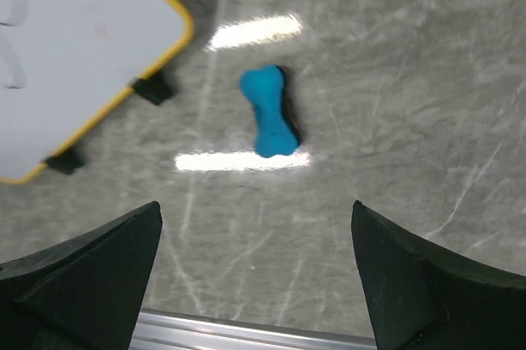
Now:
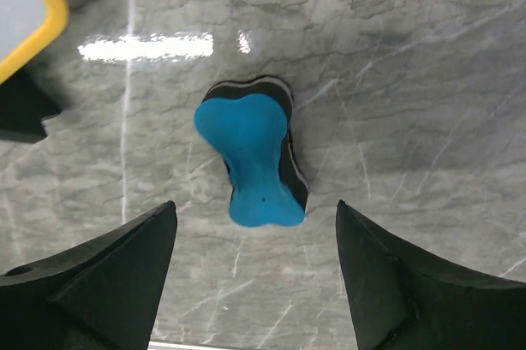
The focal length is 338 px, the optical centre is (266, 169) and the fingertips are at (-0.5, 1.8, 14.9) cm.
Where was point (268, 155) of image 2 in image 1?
[274, 100]
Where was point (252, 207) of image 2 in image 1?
[266, 140]
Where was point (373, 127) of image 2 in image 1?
[334, 92]
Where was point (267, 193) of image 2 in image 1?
[275, 128]
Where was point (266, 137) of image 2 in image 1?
[273, 89]
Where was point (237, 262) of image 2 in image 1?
[262, 211]
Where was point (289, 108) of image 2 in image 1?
[287, 76]
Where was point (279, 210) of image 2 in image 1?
[282, 141]
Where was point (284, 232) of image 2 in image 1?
[292, 178]
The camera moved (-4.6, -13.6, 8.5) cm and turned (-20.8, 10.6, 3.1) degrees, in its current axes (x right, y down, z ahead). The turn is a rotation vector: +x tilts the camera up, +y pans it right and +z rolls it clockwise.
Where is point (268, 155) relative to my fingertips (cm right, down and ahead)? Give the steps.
Same point in image 1: (274, 100)
Lens distortion: small
With the camera's turn undone = (274, 100) rotated by (20.8, -10.6, -3.1) degrees = (198, -46)
Shift in y = -46 − 155 = -201 px
Pixels from centre = -46 − 169 = -215 px
Depth = (focal length × move down − pixels from centre × move ahead) / shift = (338 × (-13.6) − (-215) × 8.5) / (-201) = (-4596.8 − (-1827.5)) / (-201) = -2769.3 / (-201) = 13.8 cm
Right of the camera = (x − centre x) × depth / focal length = (268 − 266) × 13.8 / 338 = 0.1 cm
Down from the camera = (y − centre y) × depth / focal length = (155 − 169) × 13.8 / 338 = -0.6 cm
From the fingertips = (right, down, depth) − fingertips = (0.1, -0.6, 13.8) − (-0.5, 1.8, 14.9) = (0.6, -2.4, -1.1) cm
Between the fingers? no
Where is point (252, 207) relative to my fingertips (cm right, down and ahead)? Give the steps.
Same point in image 1: (266, 140)
Lens distortion: small
With the camera's turn undone = (266, 140) rotated by (20.8, -10.6, -3.1) degrees = (193, 6)
Shift in y = 6 − 207 = -201 px
Pixels from centre = 6 − 169 = -163 px
Depth = (focal length × move down − pixels from centre × move ahead) / shift = (338 × (-13.6) − (-163) × 8.5) / (-201) = (-4596.8 − (-1385.5)) / (-201) = -3211.3 / (-201) = 16.0 cm
Right of the camera = (x − centre x) × depth / focal length = (252 − 266) × 16.0 / 338 = -0.7 cm
Down from the camera = (y − centre y) × depth / focal length = (207 − 169) × 16.0 / 338 = 1.8 cm
From the fingertips = (right, down, depth) − fingertips = (-0.7, 1.8, 16.0) − (-0.5, 1.8, 14.9) = (-0.2, 0.0, 1.1) cm
Between the fingers? maybe
